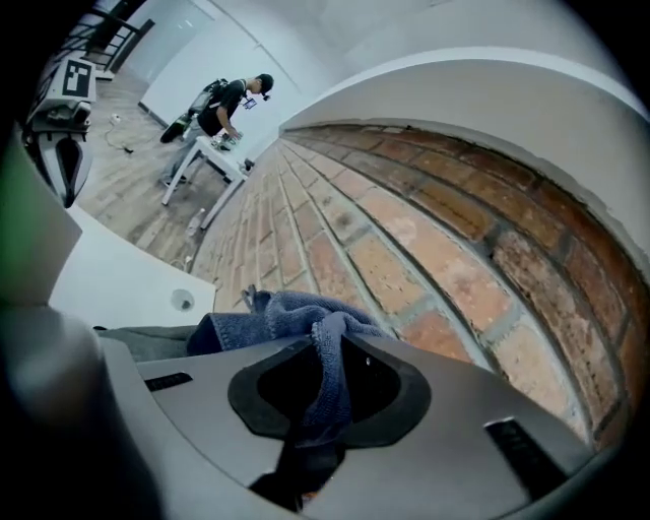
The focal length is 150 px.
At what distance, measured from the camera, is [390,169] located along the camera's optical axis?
0.241 m

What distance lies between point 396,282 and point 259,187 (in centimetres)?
83.1

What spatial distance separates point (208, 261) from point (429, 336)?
35.71 inches

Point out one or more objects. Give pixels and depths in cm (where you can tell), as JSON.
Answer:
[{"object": "cloth", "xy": [294, 320], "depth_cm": 9.8}, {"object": "person", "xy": [232, 100]}, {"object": "grey backpack", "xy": [143, 341]}]

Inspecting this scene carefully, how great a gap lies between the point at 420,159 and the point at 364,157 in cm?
13.6

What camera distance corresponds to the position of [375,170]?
262 millimetres

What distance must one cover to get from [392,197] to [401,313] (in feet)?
0.529

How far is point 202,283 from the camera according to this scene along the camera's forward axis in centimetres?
38.9

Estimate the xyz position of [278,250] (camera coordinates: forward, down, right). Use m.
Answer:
(0.307, -0.017, -0.111)

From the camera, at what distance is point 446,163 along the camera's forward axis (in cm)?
18.0

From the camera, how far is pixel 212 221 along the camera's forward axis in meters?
1.356

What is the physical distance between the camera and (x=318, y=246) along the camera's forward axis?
24.7 cm

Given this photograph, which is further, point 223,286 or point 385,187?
point 223,286

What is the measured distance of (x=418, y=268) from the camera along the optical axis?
0.147 m

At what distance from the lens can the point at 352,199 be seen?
0.256m

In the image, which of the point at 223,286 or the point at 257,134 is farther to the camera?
the point at 257,134

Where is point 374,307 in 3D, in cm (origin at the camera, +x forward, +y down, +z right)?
(15.5, 5.2, 4.4)

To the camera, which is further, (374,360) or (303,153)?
(303,153)
